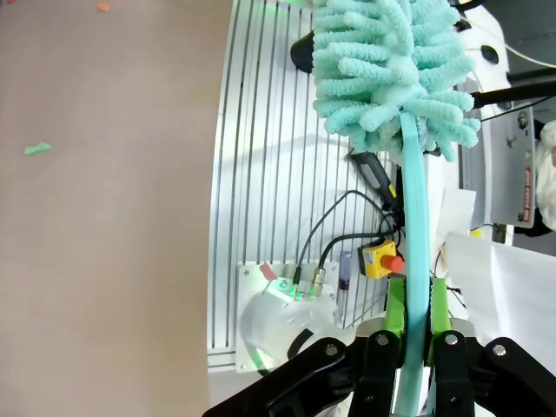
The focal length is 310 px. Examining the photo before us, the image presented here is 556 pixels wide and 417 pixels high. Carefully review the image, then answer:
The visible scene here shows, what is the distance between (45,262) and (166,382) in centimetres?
23.2

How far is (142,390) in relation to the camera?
36.9cm

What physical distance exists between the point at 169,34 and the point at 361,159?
40.9 cm

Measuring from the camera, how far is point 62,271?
1.042ft

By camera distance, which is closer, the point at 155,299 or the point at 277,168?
the point at 155,299

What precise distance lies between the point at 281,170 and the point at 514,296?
0.46 m

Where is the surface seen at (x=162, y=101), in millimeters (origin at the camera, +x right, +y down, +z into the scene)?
(-155, -156, 357)

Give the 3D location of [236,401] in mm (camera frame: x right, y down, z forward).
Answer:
(-14, 53, 84)

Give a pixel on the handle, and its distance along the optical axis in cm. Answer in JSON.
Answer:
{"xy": [414, 251], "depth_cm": 12.2}

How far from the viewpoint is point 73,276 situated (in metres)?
0.33

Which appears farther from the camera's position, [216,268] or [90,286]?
[216,268]

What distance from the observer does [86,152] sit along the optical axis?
31.7cm

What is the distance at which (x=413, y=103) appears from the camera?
4.96 inches

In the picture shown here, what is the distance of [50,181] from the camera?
29.8 centimetres

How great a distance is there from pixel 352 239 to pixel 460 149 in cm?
37.7

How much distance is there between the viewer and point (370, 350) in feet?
0.32

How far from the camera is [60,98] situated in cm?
28.5
